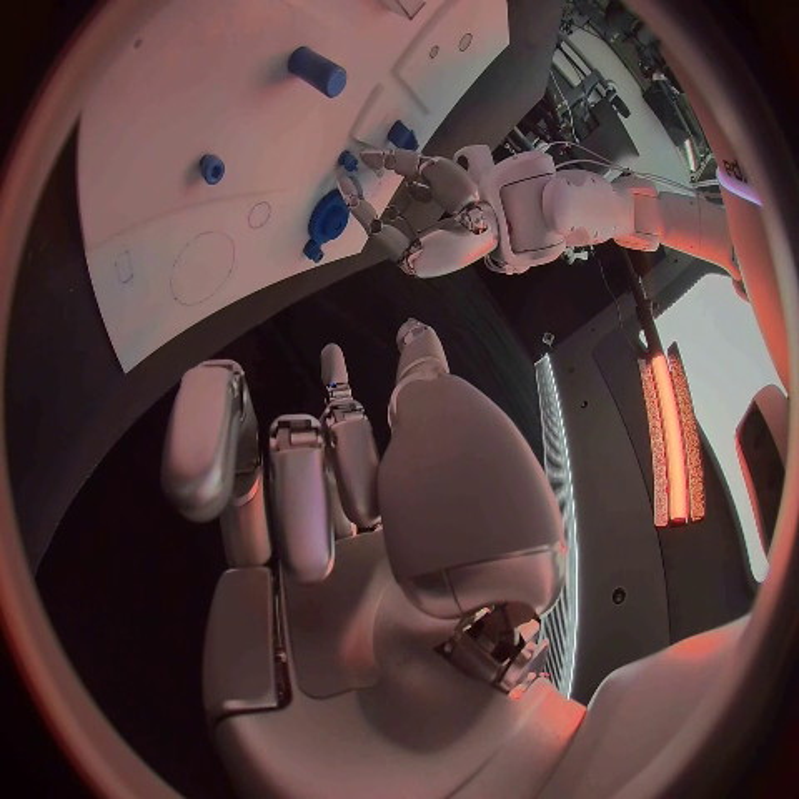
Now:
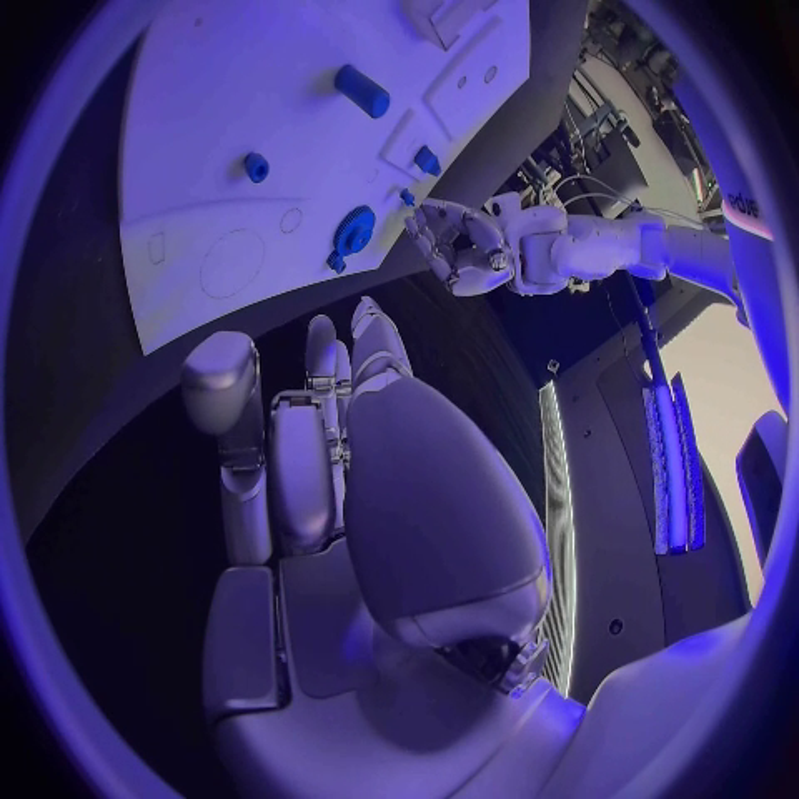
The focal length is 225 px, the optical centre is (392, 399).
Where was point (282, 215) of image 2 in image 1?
[248, 211]
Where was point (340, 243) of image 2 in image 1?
[315, 232]
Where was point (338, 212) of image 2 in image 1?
[309, 199]
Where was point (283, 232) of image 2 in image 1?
[252, 228]
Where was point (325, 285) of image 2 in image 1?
[304, 276]
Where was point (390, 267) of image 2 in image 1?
[373, 250]
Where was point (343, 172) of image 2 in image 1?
[310, 158]
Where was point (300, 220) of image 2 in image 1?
[269, 213]
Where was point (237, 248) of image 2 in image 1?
[205, 252]
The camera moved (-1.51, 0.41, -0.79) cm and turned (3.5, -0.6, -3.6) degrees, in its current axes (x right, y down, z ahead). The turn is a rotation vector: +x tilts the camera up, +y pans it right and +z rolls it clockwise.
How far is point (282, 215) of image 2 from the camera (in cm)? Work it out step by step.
Same point in image 1: (248, 211)
Lens distortion: too large to triangulate
Estimated depth ≈ 16.2 cm
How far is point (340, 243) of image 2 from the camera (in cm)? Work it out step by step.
Same point in image 1: (315, 232)
Lens distortion: too large to triangulate
Estimated depth ≈ 24.5 cm
